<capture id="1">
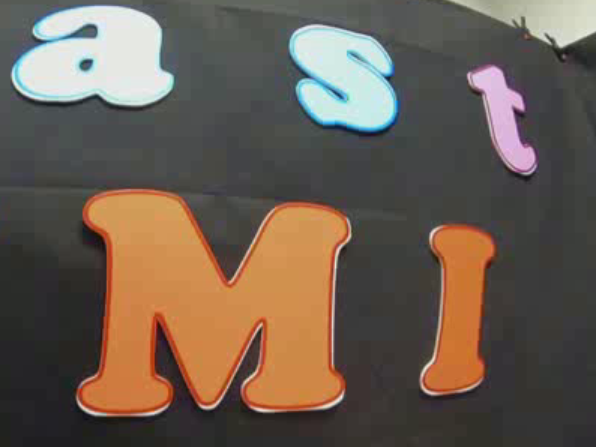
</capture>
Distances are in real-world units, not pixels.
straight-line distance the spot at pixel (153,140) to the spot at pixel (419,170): 409 mm.
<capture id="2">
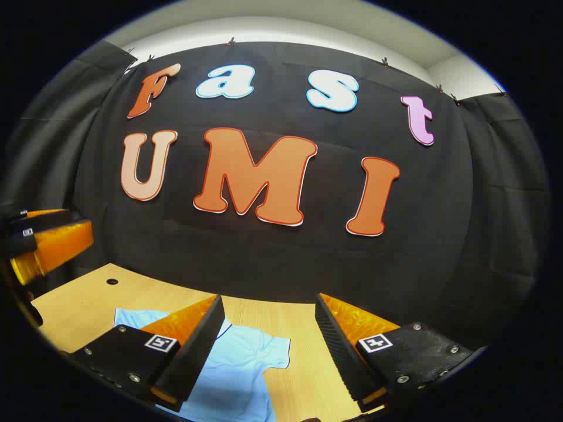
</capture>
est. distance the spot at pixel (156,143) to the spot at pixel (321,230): 668 mm.
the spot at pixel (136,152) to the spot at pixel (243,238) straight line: 556 mm.
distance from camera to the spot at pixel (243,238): 580 mm.
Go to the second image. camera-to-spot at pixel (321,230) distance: 587 mm.
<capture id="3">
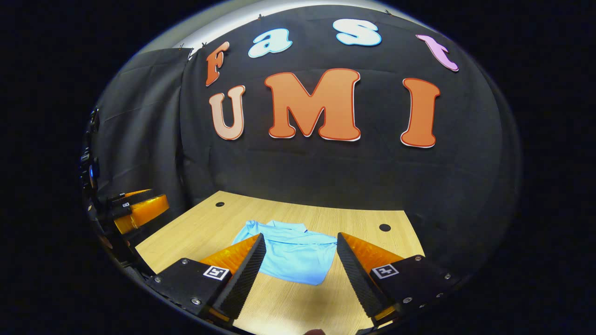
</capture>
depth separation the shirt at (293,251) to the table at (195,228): 68 mm.
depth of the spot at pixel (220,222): 551 mm.
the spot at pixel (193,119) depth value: 634 mm.
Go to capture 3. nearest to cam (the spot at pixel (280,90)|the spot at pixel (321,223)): The spot at pixel (280,90).
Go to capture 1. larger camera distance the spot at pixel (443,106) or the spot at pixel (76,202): The spot at pixel (443,106).
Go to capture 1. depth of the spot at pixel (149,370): 525 mm.
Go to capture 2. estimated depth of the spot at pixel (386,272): 629 mm.
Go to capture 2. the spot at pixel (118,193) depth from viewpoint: 524 mm.
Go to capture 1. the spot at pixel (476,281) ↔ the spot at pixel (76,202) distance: 617 mm.
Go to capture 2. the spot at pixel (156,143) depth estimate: 520 mm.
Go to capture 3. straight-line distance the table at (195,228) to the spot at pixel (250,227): 265 mm.
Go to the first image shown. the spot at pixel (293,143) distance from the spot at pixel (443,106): 327 mm.
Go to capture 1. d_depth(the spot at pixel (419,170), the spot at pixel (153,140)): 154 mm.
